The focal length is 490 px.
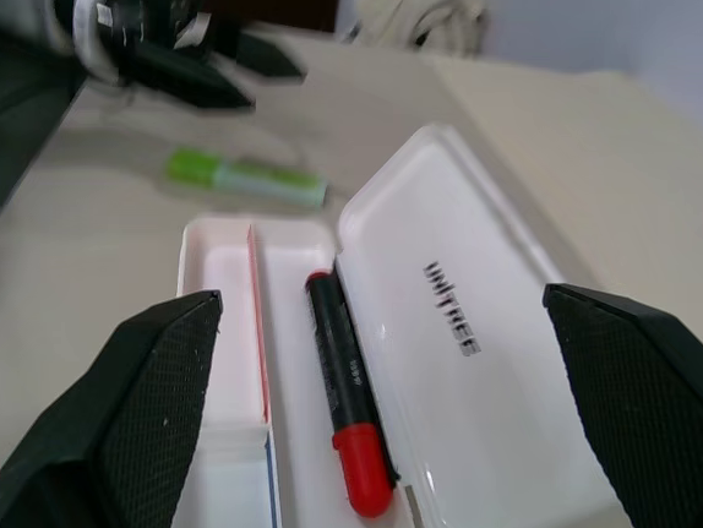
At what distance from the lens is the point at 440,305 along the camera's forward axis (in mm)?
213

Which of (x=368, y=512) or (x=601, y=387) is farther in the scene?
(x=368, y=512)

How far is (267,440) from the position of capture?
0.193 meters

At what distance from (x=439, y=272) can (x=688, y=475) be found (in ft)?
0.523

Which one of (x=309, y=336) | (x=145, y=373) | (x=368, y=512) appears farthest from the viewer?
(x=309, y=336)

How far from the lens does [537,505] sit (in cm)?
15.4

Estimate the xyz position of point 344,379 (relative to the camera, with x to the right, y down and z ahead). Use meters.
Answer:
(-0.003, 0.050, 0.209)

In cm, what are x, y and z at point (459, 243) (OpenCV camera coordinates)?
(4.8, -0.9, 21.5)

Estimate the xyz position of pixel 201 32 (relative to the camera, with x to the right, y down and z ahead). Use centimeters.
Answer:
(-9.6, -14.8, 30.6)

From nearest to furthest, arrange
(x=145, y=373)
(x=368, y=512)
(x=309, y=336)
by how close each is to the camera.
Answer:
(x=145, y=373), (x=368, y=512), (x=309, y=336)

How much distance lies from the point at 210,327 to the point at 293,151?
0.312 m

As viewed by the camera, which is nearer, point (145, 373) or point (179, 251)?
point (145, 373)

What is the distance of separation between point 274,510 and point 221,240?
0.513 ft

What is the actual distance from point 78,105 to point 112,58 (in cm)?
14.1

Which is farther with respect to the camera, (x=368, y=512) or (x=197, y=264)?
(x=197, y=264)

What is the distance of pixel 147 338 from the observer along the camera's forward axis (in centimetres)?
7.1

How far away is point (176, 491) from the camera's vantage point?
0.075m

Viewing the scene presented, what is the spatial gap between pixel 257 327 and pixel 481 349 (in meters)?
0.109

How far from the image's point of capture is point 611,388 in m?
0.078

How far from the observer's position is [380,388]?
0.729 feet

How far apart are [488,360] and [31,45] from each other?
310mm

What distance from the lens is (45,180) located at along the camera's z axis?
0.310 meters

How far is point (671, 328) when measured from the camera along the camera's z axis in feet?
0.239
